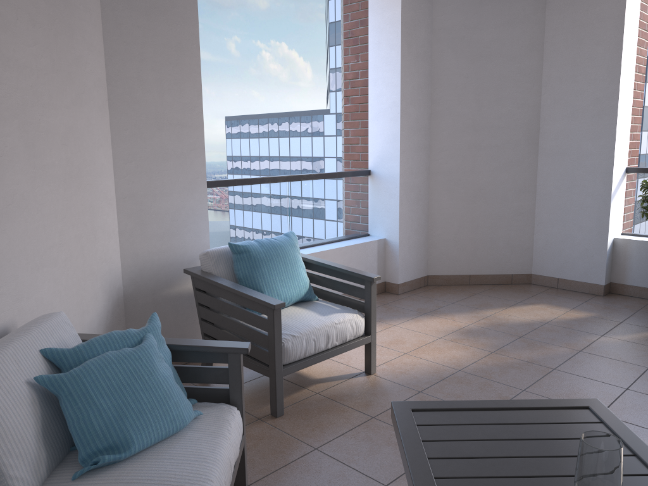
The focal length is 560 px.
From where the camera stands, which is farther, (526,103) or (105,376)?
(526,103)

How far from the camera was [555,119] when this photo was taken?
4.97 m

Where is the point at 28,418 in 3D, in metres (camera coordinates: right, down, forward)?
(-0.84, 0.50, 1.60)

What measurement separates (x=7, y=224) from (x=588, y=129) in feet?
14.7

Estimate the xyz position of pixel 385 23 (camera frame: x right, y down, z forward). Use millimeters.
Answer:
(514, -1852, 4726)

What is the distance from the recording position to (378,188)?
502 cm

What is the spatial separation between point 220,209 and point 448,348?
1.83 m

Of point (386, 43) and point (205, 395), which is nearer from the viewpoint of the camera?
point (205, 395)

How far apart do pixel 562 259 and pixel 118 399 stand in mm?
4389

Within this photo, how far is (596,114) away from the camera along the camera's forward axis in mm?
4725

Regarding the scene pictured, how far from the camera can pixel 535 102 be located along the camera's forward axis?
5.04 meters

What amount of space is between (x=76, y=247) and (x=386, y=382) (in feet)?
5.88

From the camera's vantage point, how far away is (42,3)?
7.51ft

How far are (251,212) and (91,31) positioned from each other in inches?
68.4

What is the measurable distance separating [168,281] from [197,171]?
0.69 m

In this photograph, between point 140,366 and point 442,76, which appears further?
point 442,76

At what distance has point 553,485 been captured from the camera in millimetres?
1455

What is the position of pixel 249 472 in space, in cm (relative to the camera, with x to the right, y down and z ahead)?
(-31, 96, 234)

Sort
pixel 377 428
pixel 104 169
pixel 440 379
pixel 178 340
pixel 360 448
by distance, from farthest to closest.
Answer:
pixel 440 379
pixel 104 169
pixel 377 428
pixel 360 448
pixel 178 340

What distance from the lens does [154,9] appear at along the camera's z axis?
10.2ft

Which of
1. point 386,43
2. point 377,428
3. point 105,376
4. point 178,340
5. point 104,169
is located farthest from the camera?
point 386,43

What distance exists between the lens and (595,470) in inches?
43.6

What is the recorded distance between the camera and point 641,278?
15.7 ft
